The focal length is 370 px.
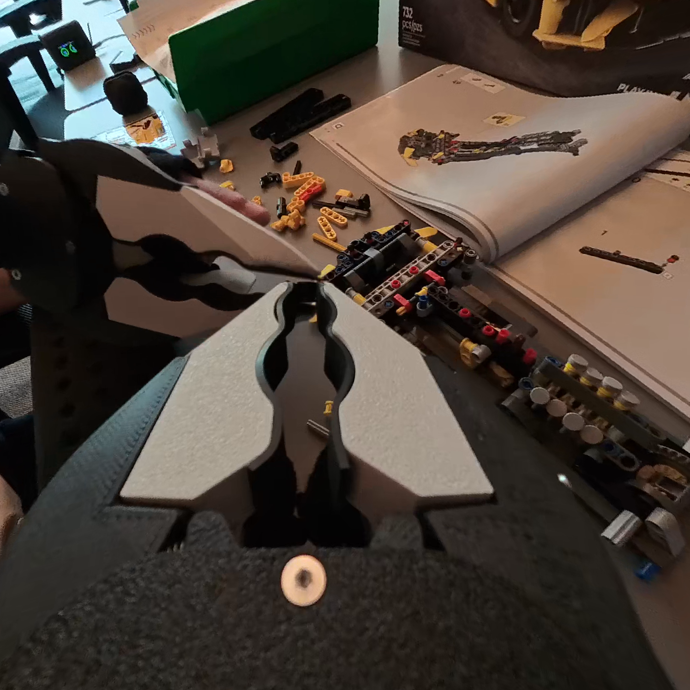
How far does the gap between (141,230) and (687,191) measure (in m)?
0.359

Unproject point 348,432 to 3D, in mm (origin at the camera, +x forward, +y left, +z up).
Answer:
(77, 0, -18)

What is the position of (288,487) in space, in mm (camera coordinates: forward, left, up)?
(213, 34, -81)

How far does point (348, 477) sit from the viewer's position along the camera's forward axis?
7.3cm

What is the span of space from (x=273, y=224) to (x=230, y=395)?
0.910 ft

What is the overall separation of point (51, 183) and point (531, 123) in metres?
0.371

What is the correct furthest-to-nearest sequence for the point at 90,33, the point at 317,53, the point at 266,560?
the point at 90,33
the point at 317,53
the point at 266,560

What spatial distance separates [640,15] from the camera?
0.294 m

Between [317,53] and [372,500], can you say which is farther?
[317,53]

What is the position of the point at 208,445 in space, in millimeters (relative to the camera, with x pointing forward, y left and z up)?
(71, 27, -20)

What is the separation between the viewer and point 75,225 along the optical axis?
152mm

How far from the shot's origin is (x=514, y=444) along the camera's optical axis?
7.7cm

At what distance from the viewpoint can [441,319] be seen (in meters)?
0.245

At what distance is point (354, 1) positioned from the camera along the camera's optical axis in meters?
0.435

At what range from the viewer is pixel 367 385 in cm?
8.8

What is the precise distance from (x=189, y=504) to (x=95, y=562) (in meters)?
0.015

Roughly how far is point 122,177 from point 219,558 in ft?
0.502

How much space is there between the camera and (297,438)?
22.9 centimetres

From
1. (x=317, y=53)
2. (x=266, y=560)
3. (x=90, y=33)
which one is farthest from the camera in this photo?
(x=90, y=33)

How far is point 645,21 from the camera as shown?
11.58 inches

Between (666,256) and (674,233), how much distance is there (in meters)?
0.022

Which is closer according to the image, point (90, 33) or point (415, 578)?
point (415, 578)
